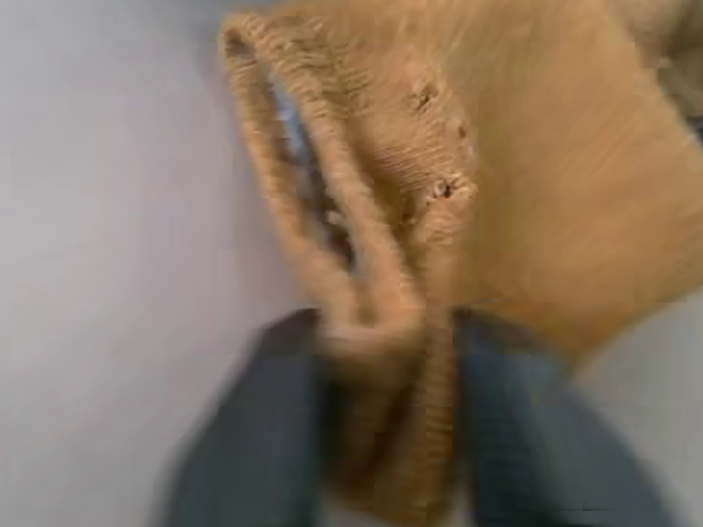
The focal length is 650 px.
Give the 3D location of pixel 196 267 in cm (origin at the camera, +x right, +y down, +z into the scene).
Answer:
(-2.4, 0.1, 9.8)

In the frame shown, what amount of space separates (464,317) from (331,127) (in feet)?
0.122

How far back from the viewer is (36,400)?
0.081 metres

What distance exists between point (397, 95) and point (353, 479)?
0.065 metres

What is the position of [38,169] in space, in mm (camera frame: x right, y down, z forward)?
(-46, -14, 93)

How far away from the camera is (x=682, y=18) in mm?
172

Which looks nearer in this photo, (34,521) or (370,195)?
(34,521)

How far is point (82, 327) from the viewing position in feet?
0.286

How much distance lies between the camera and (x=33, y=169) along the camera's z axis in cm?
9.2

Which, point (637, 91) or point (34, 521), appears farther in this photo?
point (637, 91)

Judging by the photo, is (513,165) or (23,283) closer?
(23,283)

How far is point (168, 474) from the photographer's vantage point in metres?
0.085

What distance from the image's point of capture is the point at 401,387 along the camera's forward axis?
0.295 feet

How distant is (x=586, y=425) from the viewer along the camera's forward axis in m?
0.071

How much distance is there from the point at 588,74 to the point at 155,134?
0.084 meters

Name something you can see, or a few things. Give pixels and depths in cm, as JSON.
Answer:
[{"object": "folded cuff", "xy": [371, 327], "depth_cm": 9.0}]

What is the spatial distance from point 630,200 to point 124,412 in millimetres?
94

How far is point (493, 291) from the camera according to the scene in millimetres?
114
